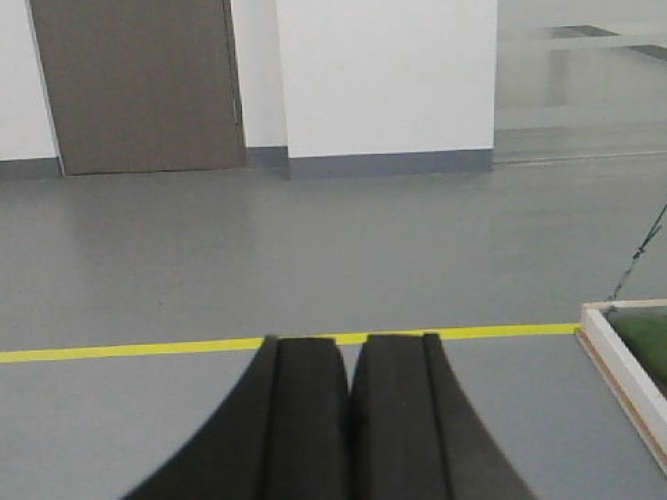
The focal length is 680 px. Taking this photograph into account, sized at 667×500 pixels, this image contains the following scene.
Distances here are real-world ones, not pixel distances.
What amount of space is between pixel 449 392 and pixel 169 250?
2503 millimetres

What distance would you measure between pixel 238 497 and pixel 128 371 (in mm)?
1834

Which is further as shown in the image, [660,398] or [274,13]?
[274,13]

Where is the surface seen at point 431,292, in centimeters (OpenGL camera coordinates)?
(29.9, -13.2, -211.3)

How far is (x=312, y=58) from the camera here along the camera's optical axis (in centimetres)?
299.5

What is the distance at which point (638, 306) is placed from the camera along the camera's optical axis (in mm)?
1793

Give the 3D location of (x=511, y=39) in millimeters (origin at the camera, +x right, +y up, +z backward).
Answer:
(807, 957, -3054)

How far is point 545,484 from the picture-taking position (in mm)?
1361

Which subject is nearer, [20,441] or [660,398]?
[660,398]

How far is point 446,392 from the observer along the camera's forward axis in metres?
0.106

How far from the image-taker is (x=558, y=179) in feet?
9.874

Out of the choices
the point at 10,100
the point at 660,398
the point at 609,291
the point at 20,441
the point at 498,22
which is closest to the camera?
the point at 660,398

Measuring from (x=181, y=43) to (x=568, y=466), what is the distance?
256.8 cm

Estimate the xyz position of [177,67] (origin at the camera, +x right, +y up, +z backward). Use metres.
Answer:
(-0.743, 0.872, -3.244)

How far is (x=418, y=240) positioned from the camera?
2.480m

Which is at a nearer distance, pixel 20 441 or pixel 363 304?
pixel 20 441

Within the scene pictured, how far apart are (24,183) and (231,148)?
3.343ft

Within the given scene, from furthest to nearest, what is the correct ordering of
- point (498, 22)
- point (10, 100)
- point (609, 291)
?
point (10, 100) → point (498, 22) → point (609, 291)

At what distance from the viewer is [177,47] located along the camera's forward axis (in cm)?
320.7

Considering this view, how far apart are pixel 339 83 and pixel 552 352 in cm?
170.3

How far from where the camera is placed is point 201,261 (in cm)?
242.3

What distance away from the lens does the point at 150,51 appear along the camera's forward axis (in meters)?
3.214

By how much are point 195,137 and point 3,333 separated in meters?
1.575
